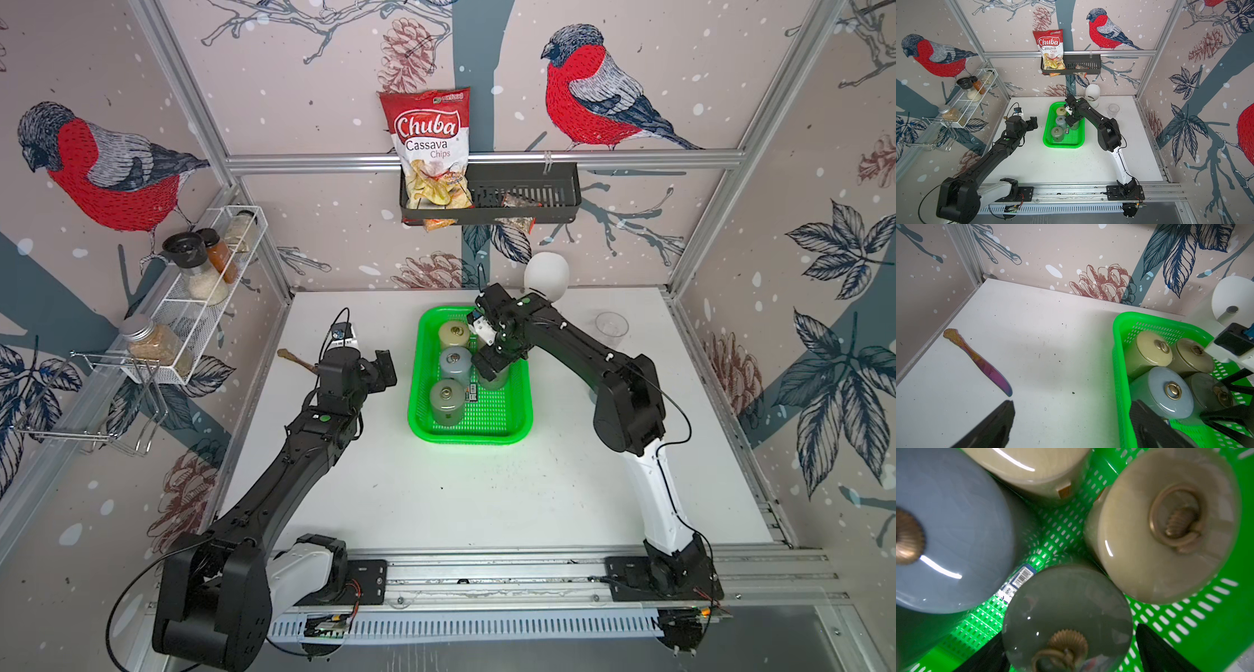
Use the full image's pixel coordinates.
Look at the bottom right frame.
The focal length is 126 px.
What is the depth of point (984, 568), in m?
0.054
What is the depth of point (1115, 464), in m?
0.128
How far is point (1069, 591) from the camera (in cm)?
6.1
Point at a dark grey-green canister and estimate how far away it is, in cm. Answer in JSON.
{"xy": [1066, 603], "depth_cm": 6.1}
